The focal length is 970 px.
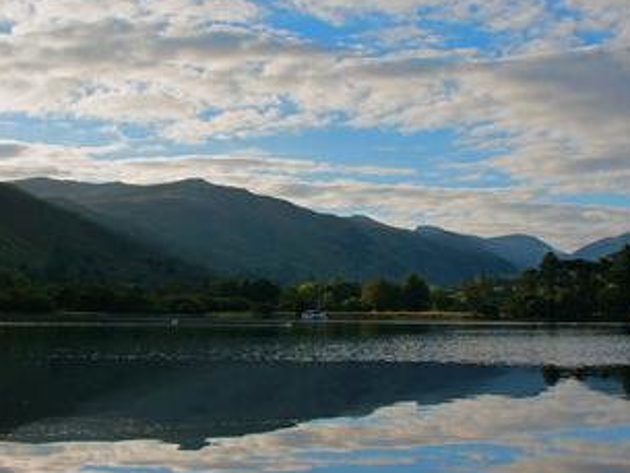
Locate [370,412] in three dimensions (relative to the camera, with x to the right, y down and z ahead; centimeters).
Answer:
(235, 754, 4273)

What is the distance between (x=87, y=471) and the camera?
1136 inches

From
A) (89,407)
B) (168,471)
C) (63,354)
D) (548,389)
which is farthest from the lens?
(63,354)

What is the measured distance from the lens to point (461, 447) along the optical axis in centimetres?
3496

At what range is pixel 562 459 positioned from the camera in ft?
110

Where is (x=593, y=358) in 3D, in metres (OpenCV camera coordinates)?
(21.66, 9.47, 79.07)

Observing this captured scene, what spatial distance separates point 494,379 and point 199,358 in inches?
839

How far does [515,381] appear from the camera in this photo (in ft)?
192

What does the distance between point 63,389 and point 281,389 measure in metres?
11.2

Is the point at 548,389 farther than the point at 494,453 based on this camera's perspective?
Yes

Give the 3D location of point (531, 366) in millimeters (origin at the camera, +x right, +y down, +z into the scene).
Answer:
(14874, 8946, 69492)

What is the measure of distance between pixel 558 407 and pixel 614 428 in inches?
240

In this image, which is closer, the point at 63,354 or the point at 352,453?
the point at 352,453

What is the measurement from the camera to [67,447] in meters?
32.4

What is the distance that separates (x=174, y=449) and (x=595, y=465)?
1369 cm

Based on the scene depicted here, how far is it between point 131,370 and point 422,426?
24037 mm

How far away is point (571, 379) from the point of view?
198 ft

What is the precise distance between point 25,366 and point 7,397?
14.5 m

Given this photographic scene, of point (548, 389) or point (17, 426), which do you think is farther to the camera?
point (548, 389)

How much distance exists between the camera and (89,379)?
52.5m

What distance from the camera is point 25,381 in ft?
167

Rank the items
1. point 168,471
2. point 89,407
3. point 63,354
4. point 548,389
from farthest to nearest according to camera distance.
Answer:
point 63,354, point 548,389, point 89,407, point 168,471

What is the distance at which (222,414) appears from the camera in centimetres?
4126
